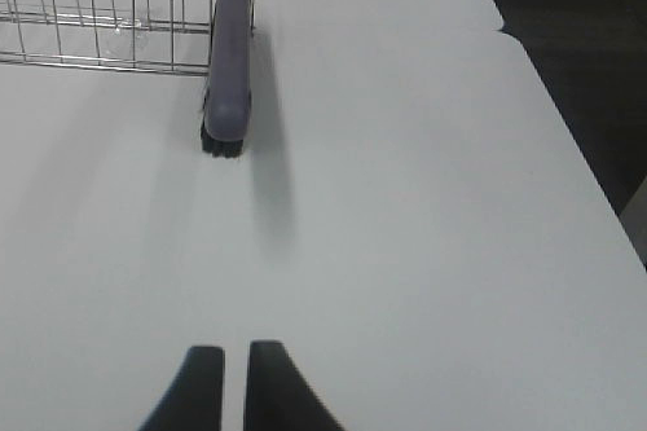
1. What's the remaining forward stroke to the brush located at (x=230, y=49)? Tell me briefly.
The approach-axis offset between the TCP and the brush located at (x=230, y=49) is 37.9 cm.
